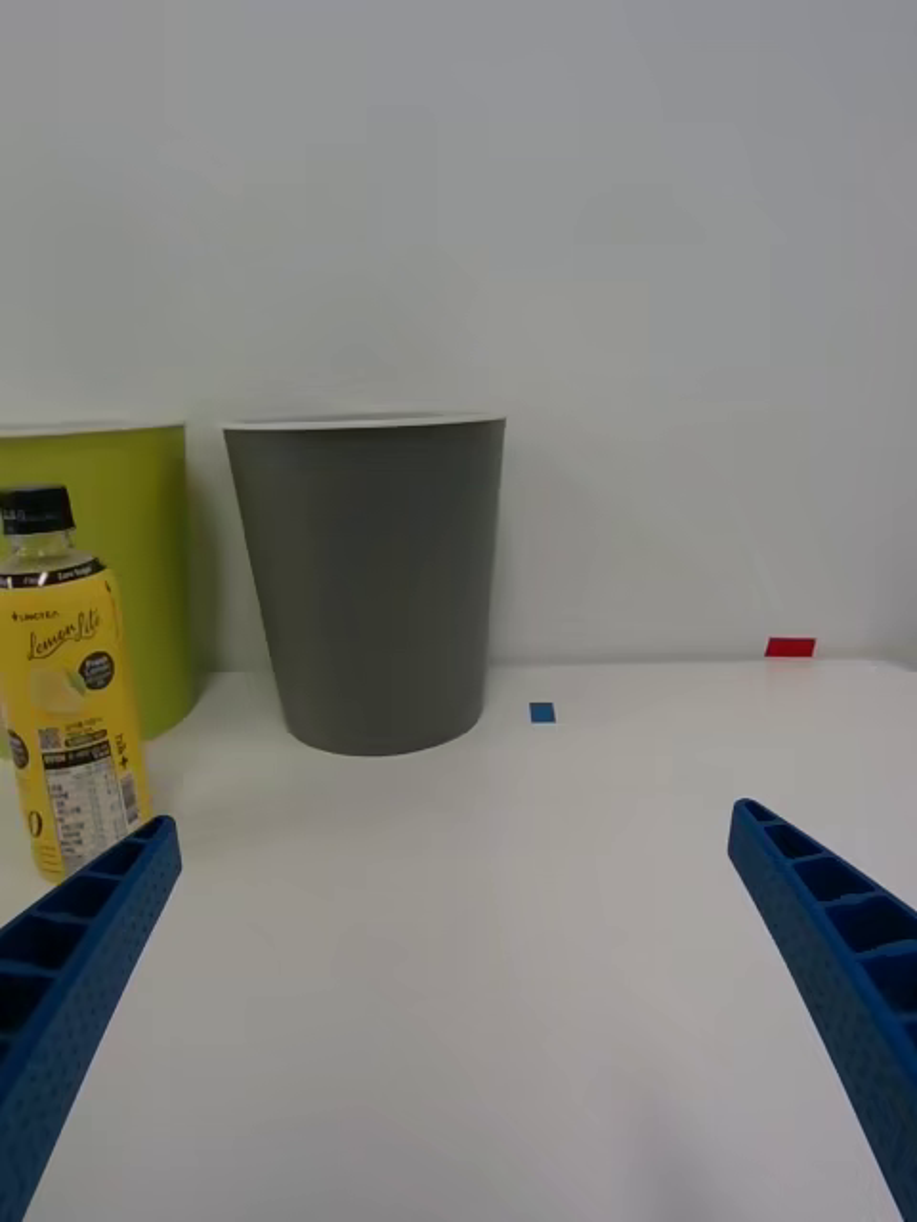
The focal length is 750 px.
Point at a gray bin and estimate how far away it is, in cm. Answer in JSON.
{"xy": [371, 583], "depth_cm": 48.4}
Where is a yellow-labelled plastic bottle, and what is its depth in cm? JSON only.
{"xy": [63, 690], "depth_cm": 36.6}
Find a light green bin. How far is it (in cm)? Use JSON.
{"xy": [136, 571], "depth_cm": 51.8}
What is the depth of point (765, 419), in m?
0.63
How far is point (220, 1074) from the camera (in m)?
0.29
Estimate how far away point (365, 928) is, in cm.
36.3
